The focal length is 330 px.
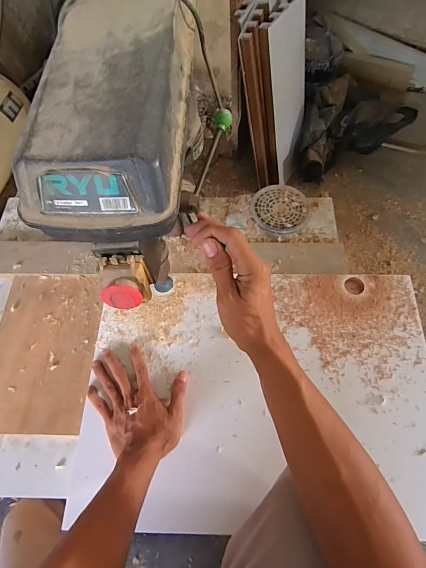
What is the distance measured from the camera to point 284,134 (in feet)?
2.851

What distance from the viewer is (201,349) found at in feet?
1.801

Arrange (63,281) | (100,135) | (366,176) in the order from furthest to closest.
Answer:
1. (366,176)
2. (63,281)
3. (100,135)

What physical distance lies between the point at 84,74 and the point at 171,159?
0.110 meters

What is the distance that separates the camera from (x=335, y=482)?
277mm

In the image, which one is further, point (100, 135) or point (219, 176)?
point (219, 176)

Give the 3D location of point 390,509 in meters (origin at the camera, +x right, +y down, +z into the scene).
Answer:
(0.147, 0.186, 0.265)

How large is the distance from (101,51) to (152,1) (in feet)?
0.302

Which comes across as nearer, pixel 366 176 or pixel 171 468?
pixel 171 468

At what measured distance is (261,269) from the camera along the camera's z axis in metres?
0.331

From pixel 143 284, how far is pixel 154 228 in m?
0.071

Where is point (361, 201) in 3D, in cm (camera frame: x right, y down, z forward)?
(43.3, -23.9, 95.0)

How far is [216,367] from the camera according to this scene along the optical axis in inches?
21.05

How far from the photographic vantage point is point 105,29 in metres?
0.339

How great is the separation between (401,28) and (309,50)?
37.2cm

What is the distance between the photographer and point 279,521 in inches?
13.19

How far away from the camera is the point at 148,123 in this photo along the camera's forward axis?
28.3 cm

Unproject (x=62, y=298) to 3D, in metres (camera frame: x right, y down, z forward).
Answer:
(-0.280, 0.026, 0.622)

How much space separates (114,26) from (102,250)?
0.743ft

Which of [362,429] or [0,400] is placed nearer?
[362,429]

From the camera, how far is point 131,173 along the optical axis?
271 millimetres

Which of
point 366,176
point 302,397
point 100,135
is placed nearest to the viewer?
point 100,135

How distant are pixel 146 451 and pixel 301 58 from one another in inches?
34.39
